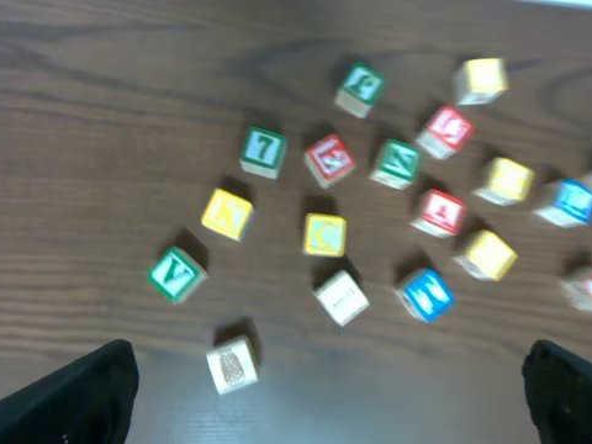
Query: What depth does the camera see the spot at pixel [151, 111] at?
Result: Approx. 0.354 m.
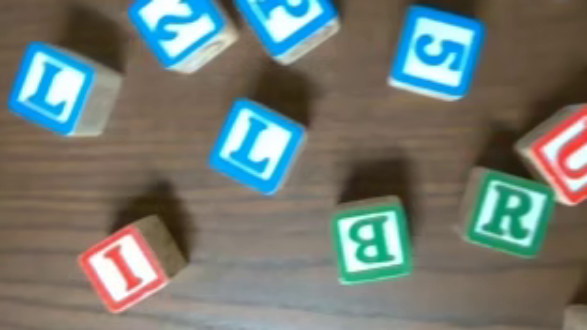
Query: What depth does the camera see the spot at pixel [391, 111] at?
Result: Approx. 0.273 m.
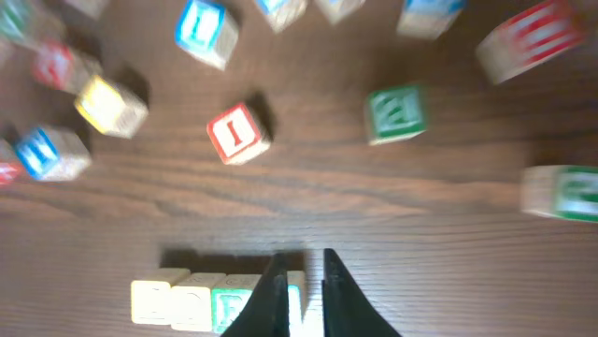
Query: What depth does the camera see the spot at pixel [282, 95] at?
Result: Approx. 0.232 m.
